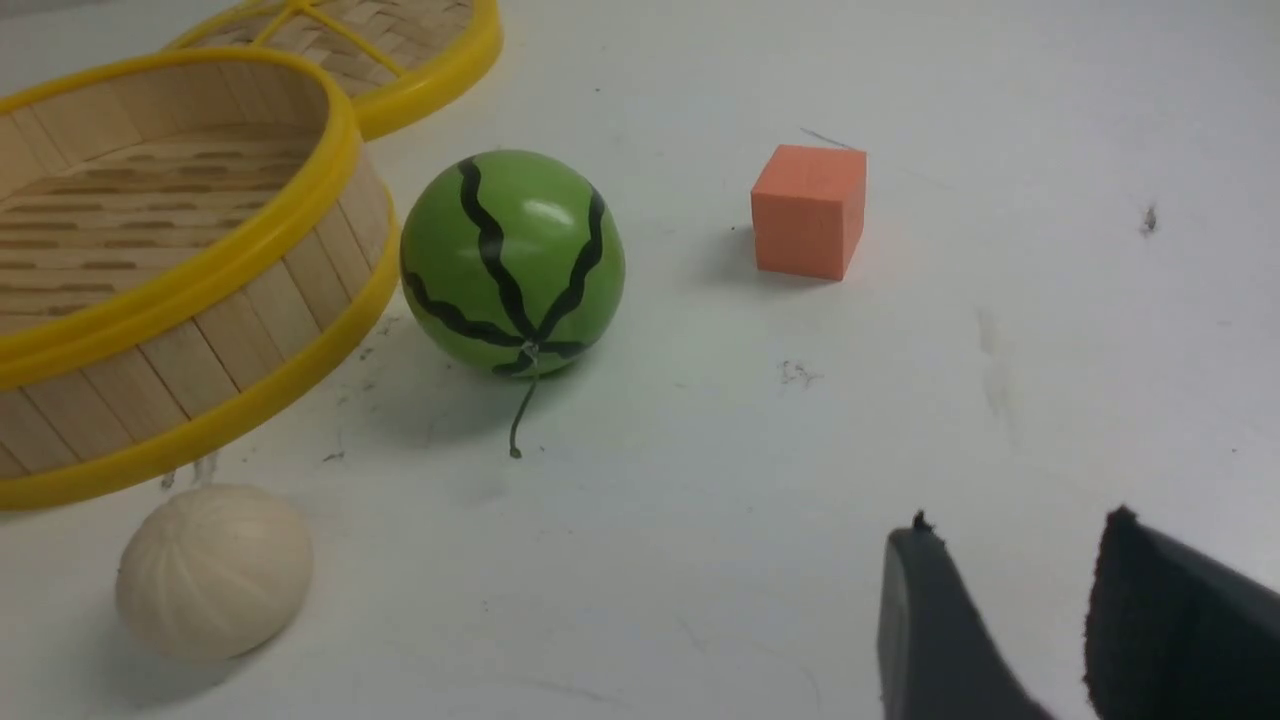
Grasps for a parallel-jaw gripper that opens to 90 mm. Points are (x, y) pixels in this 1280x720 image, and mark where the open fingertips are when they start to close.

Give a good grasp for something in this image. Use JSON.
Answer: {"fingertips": [[742, 223], [888, 238]]}

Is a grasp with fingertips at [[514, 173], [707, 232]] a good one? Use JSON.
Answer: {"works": false, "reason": "slips"}

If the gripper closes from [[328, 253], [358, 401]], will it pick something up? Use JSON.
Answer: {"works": false, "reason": "misses"}

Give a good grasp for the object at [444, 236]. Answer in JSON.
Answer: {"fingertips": [[384, 291], [635, 254]]}

